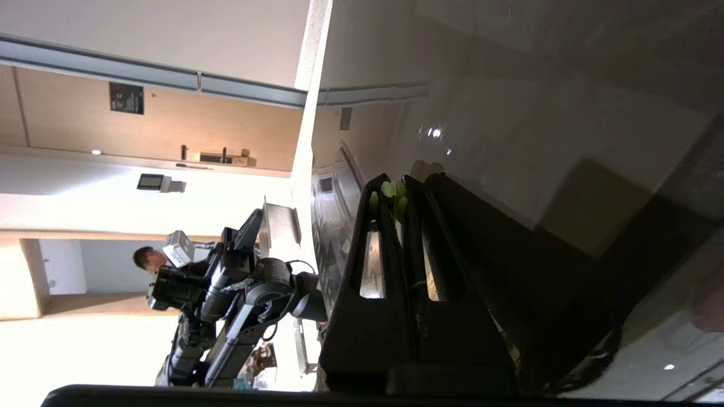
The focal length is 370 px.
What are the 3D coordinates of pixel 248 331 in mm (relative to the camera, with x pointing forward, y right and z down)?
(607, -189, 211)

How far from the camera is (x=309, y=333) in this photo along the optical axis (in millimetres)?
864

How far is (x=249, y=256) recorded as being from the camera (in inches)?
23.27

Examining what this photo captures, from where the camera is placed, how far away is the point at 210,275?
58.8 cm

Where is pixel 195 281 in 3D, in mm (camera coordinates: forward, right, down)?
(598, -273, 126)

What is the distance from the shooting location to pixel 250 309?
0.582m

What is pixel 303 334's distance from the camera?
0.894 m

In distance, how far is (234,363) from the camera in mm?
623

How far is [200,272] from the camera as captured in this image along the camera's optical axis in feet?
2.039

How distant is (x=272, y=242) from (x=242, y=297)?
1.596 feet

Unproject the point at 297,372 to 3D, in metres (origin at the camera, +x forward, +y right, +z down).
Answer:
(0.862, -0.154, 0.398)

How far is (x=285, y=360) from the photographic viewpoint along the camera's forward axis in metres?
0.966

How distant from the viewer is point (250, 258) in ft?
1.941
